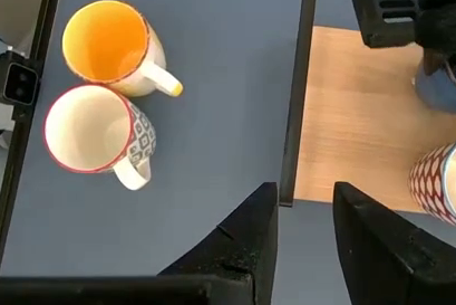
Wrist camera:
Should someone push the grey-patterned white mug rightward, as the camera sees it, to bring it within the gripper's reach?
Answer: yes
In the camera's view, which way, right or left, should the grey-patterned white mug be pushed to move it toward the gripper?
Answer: right
